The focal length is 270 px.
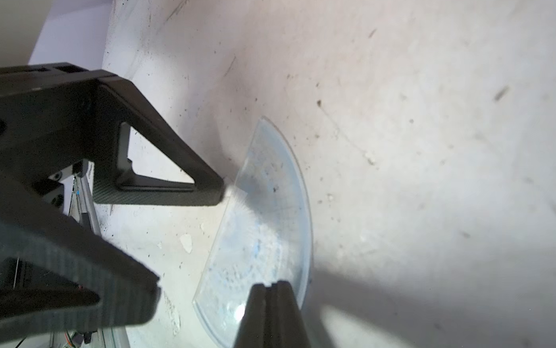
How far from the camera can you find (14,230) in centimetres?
6.6

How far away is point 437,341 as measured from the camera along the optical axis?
0.070 meters

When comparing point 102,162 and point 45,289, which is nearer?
point 45,289

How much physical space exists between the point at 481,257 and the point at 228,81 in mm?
126

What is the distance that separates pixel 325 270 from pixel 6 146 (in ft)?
0.407

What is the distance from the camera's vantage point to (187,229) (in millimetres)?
172

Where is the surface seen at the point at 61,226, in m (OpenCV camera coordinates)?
(-0.060, 0.013, 0.073)

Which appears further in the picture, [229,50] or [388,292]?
[229,50]

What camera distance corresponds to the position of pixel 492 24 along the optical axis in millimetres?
59

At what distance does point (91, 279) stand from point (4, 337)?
0.116 ft

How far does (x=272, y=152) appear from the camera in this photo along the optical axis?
0.115 metres

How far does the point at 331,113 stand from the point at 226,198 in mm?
73

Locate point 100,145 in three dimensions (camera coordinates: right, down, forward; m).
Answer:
(-0.096, -0.015, 0.140)

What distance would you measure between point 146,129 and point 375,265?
0.116m

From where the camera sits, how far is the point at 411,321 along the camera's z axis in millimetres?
75

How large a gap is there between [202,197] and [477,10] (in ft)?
0.420

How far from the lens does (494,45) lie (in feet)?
0.195

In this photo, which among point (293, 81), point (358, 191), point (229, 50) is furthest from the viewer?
point (229, 50)

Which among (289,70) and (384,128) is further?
(289,70)

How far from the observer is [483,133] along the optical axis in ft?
0.201

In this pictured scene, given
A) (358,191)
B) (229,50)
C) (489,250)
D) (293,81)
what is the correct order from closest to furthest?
(489,250) → (358,191) → (293,81) → (229,50)

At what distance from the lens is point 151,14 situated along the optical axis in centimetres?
25.9

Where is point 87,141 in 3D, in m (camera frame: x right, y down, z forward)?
(-0.102, -0.017, 0.138)
